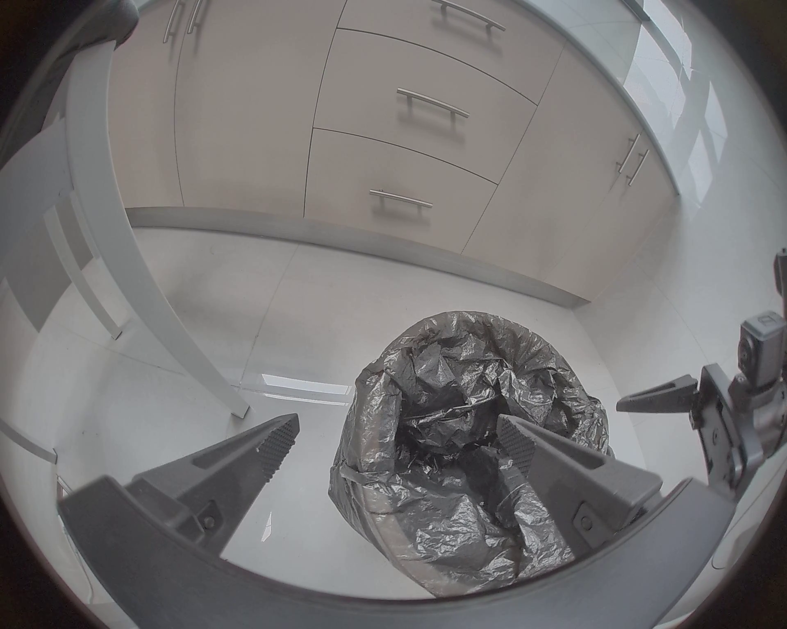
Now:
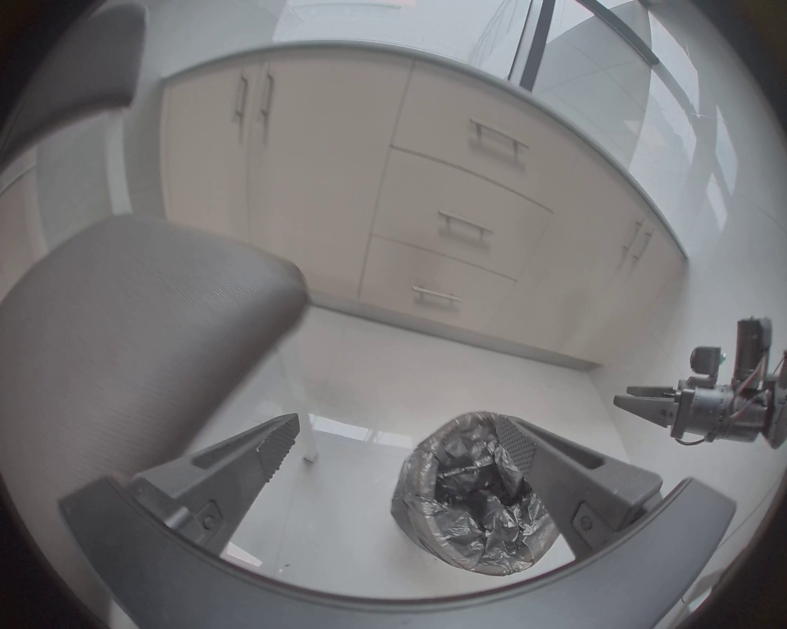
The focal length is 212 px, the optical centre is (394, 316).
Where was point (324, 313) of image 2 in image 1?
[269, 244]
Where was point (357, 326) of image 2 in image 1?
[307, 254]
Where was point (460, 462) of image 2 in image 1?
[445, 398]
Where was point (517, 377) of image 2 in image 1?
[500, 309]
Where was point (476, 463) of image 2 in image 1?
[469, 400]
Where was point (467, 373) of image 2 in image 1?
[443, 303]
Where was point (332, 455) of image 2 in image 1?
[269, 407]
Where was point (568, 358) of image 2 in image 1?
[553, 294]
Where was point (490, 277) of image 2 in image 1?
[466, 180]
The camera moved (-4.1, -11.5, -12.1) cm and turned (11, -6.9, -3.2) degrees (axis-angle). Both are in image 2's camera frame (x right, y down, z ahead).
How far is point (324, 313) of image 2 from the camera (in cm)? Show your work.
Match in image 1: (269, 244)
Lens distortion: too large to triangulate
Depth: about 76.4 cm
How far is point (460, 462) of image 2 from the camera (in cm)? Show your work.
Match in image 1: (445, 398)
Lens distortion: too large to triangulate
Depth: about 28.7 cm
